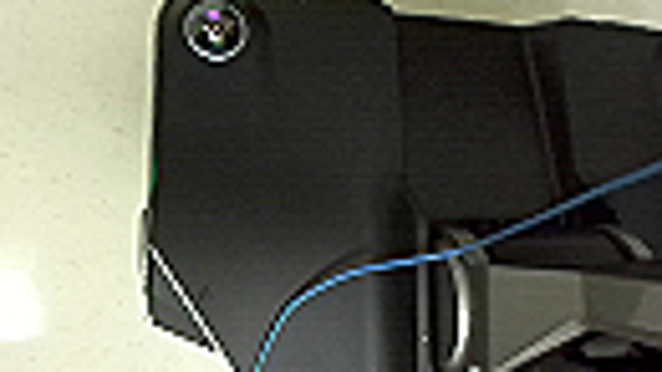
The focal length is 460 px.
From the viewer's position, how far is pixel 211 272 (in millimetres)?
399

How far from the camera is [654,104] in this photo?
0.512m

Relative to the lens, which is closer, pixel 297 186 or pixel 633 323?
pixel 633 323

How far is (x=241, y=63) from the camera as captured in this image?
439mm

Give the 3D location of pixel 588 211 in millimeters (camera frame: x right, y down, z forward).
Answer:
(268, 26, 464)

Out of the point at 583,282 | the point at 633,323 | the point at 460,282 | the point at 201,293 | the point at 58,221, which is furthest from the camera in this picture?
the point at 58,221

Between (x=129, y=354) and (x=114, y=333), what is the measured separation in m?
0.036

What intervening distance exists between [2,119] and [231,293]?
1.653 feet

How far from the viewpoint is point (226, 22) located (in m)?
0.431

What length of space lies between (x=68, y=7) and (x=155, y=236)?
1.569 ft

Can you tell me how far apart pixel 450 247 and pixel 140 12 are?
59.5 centimetres

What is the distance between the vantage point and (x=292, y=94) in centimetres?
44.1

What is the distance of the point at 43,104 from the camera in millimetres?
692

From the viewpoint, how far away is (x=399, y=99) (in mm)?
453

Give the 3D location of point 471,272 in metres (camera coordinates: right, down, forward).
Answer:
(0.106, 0.065, 0.340)

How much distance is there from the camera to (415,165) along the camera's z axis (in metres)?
0.477

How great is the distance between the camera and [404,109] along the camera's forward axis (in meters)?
0.492

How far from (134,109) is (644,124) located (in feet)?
2.216

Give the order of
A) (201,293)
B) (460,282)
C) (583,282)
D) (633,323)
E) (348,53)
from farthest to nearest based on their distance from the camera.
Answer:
(348,53) > (201,293) > (460,282) > (583,282) > (633,323)

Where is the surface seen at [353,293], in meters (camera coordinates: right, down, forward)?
(0.020, 0.093, 0.401)

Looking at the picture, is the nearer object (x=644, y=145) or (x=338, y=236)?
(x=338, y=236)

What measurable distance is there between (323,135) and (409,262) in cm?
14.5

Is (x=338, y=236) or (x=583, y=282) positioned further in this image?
(x=338, y=236)
